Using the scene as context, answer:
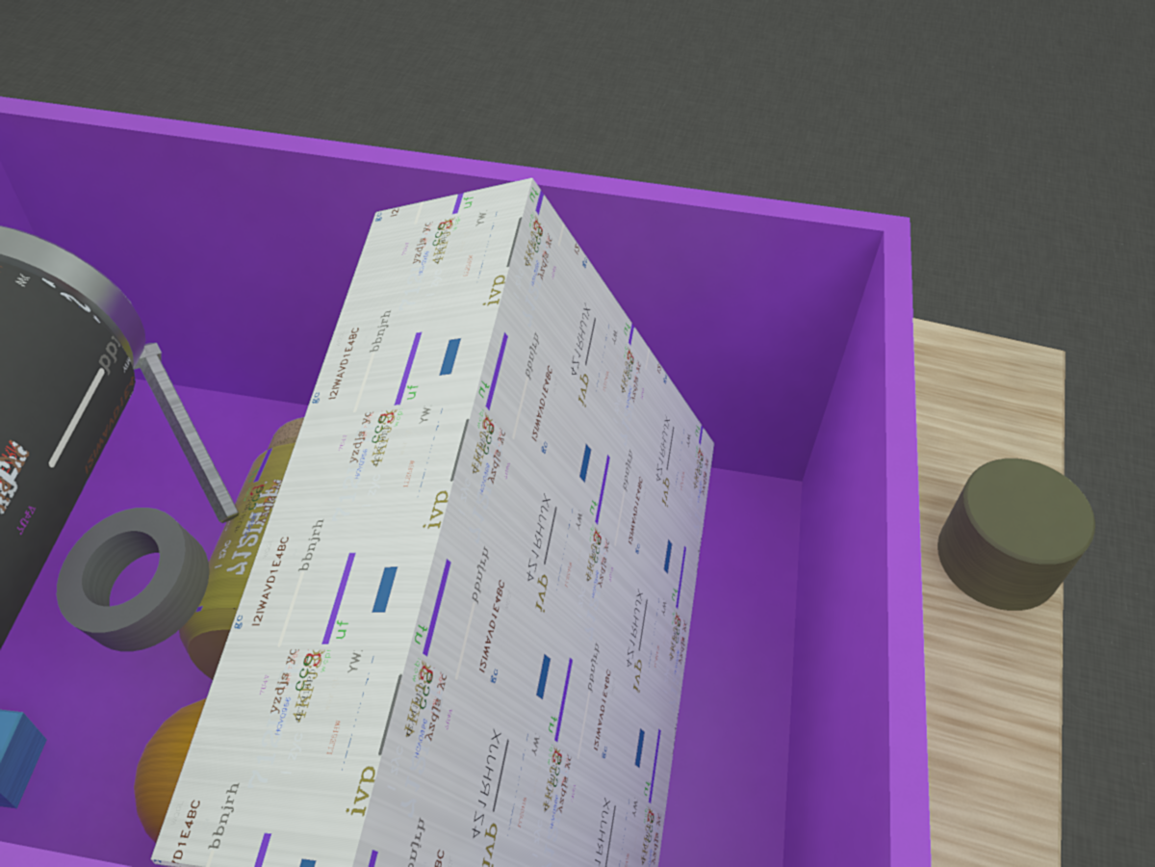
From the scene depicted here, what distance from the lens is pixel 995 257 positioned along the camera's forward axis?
1.572 metres

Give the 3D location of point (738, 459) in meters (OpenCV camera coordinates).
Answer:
(0.082, 0.013, 0.551)

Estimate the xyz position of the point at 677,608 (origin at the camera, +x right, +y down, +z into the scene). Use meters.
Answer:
(0.038, 0.067, 0.414)

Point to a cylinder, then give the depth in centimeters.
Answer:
(1014, 534), 49.1 centimeters

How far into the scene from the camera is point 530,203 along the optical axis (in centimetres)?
33.8

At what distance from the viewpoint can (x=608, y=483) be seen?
370 mm

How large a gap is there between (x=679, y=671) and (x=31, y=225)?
36.1 centimetres

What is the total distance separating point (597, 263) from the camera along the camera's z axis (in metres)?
0.464

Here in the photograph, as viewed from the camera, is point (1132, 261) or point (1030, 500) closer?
point (1030, 500)

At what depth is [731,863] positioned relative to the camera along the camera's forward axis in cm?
43.6

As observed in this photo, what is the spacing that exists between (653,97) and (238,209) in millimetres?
1420

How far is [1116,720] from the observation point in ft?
3.702

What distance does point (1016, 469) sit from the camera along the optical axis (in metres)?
0.514

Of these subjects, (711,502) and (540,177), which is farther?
(711,502)

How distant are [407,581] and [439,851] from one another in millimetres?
67

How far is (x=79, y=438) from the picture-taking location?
1.189ft

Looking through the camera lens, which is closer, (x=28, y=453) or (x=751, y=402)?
(x=28, y=453)

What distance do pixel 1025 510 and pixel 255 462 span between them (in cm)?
34.9
